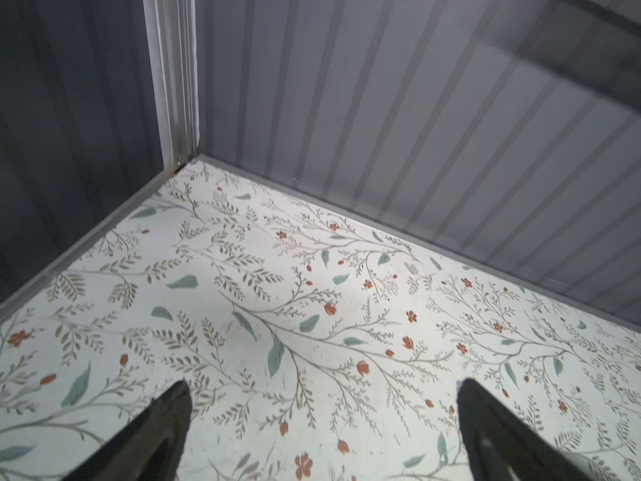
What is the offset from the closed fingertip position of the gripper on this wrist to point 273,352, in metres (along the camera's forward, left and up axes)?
(0.191, 0.049, -0.060)

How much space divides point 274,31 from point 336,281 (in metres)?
0.33

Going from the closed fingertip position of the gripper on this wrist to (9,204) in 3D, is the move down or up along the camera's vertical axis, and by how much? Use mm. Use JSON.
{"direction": "up", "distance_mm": 83}

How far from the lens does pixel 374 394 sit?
286 mm

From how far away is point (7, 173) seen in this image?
254mm

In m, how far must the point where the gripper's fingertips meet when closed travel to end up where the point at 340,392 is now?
0.21

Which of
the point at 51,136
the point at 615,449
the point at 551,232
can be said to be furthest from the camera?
the point at 551,232

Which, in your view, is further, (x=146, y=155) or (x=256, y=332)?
(x=146, y=155)

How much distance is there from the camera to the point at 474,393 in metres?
0.09

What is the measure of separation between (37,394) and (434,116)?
19.97 inches

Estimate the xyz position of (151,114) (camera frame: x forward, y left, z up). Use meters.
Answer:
(0.411, 0.256, 0.178)

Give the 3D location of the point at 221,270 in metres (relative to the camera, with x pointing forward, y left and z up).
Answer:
(0.332, 0.121, -0.034)

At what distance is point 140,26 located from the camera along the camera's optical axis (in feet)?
1.12

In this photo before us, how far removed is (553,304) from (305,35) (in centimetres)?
57.5

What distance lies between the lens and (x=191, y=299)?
0.977 ft

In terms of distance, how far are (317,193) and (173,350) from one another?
1.112 ft

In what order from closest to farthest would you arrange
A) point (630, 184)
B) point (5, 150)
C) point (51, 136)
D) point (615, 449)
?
1. point (5, 150)
2. point (51, 136)
3. point (615, 449)
4. point (630, 184)

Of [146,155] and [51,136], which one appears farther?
[146,155]

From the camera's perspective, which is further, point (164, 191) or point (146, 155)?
point (146, 155)

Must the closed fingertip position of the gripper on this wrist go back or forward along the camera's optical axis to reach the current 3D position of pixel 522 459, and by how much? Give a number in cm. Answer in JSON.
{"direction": "back", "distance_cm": 3.0}

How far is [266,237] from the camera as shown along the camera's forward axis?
0.39m

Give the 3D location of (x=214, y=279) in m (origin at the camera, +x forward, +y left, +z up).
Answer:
(0.321, 0.125, -0.043)

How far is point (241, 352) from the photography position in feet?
0.91

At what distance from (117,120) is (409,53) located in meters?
0.39

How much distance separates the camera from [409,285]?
1.325ft

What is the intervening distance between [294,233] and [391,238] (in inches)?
6.77

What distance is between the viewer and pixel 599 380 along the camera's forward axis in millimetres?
386
